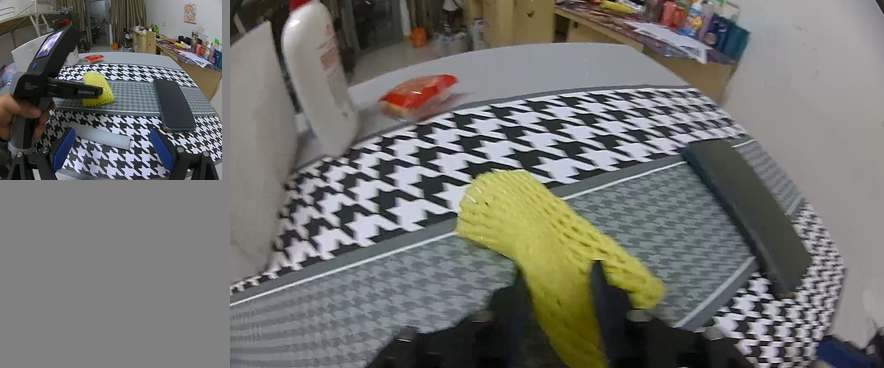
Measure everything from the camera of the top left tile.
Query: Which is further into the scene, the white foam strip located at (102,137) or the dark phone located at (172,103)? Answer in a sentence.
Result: Depth comparison of the white foam strip located at (102,137) and the dark phone located at (172,103): the farther is the dark phone.
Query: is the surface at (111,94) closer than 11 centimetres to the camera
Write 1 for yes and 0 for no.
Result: 0
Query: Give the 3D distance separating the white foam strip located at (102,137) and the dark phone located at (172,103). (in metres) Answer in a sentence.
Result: The white foam strip located at (102,137) and the dark phone located at (172,103) are 0.158 metres apart.
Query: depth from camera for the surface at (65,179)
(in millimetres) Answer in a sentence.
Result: Relative to the camera, the surface at (65,179) sits at a depth of 93 millimetres.
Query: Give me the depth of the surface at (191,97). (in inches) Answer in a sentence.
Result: The surface at (191,97) has a depth from the camera of 8.7 inches.
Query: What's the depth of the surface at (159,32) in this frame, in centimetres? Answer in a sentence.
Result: The estimated depth of the surface at (159,32) from the camera is 196.5 centimetres.
